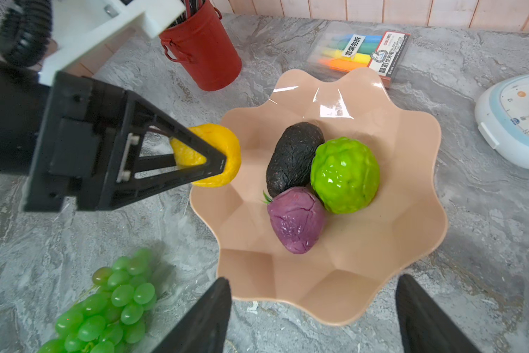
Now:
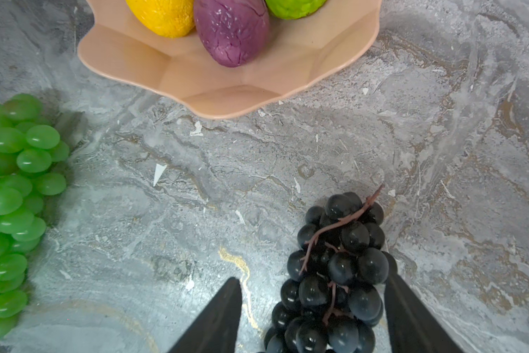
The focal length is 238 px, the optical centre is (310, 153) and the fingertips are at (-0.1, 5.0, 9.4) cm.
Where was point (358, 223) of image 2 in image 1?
out of view
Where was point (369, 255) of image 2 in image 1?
out of view
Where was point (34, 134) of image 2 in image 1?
[140, 291]
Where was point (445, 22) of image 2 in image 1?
[493, 249]
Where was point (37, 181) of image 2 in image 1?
[126, 329]
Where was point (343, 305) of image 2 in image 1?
out of view
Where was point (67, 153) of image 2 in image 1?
[154, 304]
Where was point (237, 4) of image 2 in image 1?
[290, 211]
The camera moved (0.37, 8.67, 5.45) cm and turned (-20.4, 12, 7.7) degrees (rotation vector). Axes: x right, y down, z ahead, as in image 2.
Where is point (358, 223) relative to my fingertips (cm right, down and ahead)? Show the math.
Match in image 1: out of view, so can't triangulate
Depth by eye ~ 14.8 cm
Right of the camera ~ 3.0 cm
Down from the camera ~ 4.1 cm
From the fingertips = (right, down, depth) - fingertips = (3.0, 4.1, 14.8) - (-0.1, 5.0, 9.4) = (3.1, -0.9, 5.4) cm
Between the fingers? no
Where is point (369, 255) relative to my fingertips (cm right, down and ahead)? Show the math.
Match in image 1: out of view, so can't triangulate
Depth by eye ~ 13.8 cm
Right of the camera ~ 3.4 cm
Down from the camera ~ 5.6 cm
From the fingertips = (right, down, depth) - fingertips = (3.4, 5.6, 13.8) - (-0.1, 5.0, 9.4) = (3.5, 0.6, 4.4) cm
Between the fingers? no
